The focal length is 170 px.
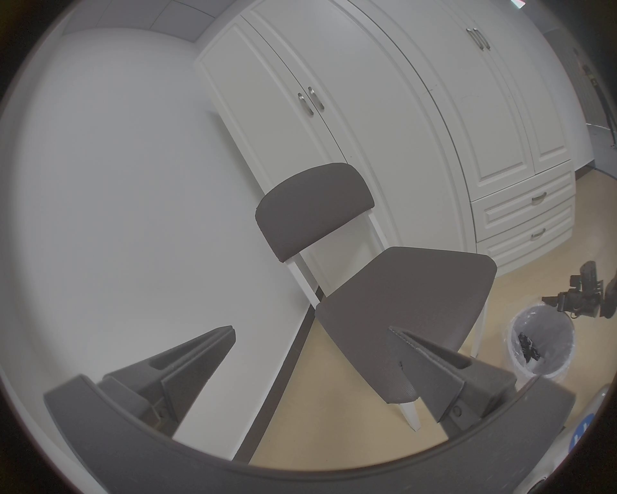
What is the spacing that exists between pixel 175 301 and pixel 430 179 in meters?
1.01

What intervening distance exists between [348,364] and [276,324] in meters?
0.41

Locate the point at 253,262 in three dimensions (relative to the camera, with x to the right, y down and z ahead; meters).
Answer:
(-0.283, 0.083, 0.843)

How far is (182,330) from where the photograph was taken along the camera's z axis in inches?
17.65

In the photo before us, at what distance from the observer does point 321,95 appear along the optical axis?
488 millimetres

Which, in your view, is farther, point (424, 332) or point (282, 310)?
point (282, 310)

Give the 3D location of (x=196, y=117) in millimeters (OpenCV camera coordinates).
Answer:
(-696, -806, 748)

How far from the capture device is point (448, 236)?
56.4 cm

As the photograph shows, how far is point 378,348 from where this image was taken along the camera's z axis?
263mm

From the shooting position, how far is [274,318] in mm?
823

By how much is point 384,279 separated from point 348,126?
1.778 ft

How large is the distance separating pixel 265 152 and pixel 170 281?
0.64 meters

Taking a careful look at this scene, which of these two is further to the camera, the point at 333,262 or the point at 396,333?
the point at 333,262

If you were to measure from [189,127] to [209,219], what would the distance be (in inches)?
23.71

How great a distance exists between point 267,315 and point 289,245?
1.673 ft

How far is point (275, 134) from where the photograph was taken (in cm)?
60.9

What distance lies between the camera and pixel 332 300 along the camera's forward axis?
481mm

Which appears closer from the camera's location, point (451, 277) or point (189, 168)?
point (451, 277)

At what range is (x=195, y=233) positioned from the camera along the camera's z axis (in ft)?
2.03

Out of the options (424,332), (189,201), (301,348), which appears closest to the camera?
(424,332)

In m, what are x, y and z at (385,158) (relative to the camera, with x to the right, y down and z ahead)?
(0.284, -0.322, 0.529)

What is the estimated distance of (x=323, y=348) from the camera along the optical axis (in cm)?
82.9

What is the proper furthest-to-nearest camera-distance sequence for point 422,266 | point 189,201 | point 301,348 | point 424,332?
point 301,348 → point 189,201 → point 422,266 → point 424,332
